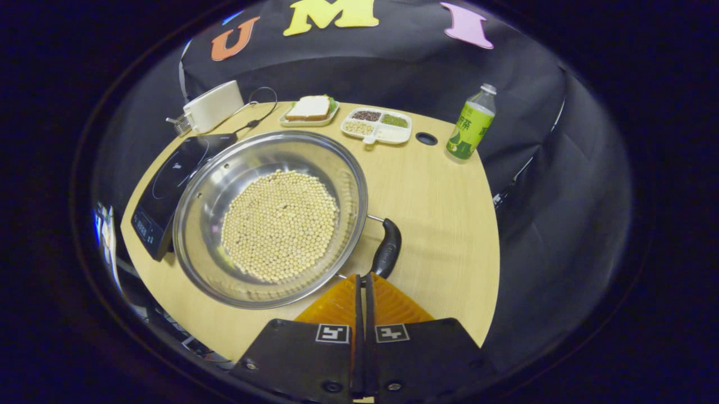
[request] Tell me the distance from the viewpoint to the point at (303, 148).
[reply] I'd say 24.0 centimeters.
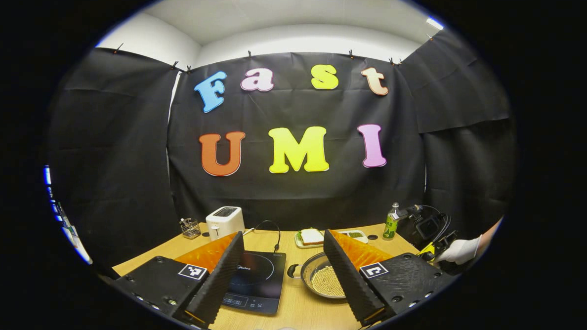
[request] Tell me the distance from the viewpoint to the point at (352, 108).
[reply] I'd say 91.1 centimeters.
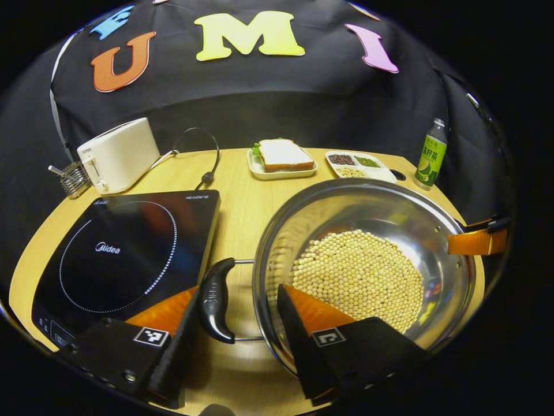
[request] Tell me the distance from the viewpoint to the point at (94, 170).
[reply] I'd say 25.3 centimeters.
